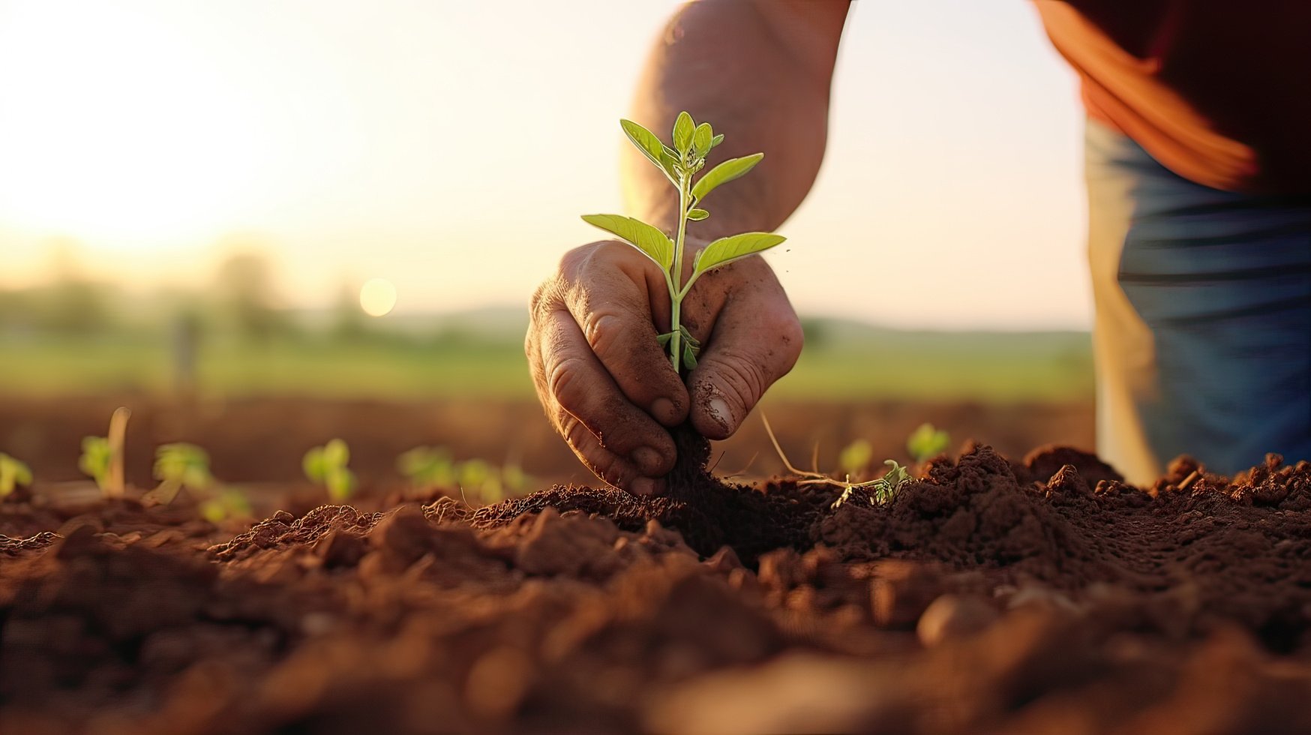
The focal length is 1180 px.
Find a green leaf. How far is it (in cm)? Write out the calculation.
Position in the image: (637, 236)
Opposite edges: (583, 215), (673, 256)
Span in the image = √((673 - 583)² + (256 - 215)²) = 99 px
Physical span ≈ 3.8 cm
Distance = focal length · physical span / span in the image = 1180 · 3.8 / 99 = 45.3 cm
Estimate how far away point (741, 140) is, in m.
0.624
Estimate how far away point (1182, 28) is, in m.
0.619
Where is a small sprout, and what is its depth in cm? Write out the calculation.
Position in the image: (687, 211)
Opposite edges: (679, 371), (685, 112)
Span in the image = √((685 - 679)² + (371 - 112)²) = 259 px
Physical span ≈ 10.1 cm
Distance = focal length · physical span / span in the image = 1180 · 10.1 / 259 = 46.0 cm
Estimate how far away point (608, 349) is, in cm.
44.7
